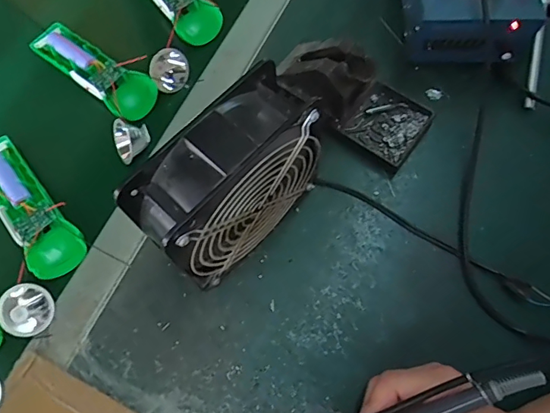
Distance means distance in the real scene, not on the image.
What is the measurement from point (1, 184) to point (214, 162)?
0.256 meters

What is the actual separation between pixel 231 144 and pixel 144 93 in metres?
0.217

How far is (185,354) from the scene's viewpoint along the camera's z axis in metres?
0.392

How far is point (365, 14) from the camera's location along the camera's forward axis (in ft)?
1.588

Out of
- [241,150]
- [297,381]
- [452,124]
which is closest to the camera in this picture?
[241,150]

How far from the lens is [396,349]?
38.2 centimetres

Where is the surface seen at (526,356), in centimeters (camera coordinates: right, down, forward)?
(19.4, 11.6, 35.9)

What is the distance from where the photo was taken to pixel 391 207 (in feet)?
1.390

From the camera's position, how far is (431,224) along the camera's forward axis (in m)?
0.419

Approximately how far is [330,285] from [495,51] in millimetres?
245

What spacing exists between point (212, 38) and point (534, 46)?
30.2 cm

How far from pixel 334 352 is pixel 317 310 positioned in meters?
0.037

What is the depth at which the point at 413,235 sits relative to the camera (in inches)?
16.28

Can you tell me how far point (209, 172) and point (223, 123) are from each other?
0.034 m

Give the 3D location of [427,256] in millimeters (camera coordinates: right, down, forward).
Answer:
(133, 44, 404)

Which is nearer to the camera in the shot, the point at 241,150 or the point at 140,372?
the point at 241,150

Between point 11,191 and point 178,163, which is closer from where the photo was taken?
point 178,163

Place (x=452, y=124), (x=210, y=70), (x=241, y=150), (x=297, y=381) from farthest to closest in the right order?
1. (x=210, y=70)
2. (x=452, y=124)
3. (x=297, y=381)
4. (x=241, y=150)

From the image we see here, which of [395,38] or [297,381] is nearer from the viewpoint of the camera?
[297,381]

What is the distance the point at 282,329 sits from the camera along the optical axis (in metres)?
0.395

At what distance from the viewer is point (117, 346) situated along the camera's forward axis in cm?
39.8

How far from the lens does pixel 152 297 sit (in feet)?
1.345

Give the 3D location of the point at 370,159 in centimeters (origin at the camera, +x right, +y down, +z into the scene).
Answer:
(8.9, -4.4, 43.5)
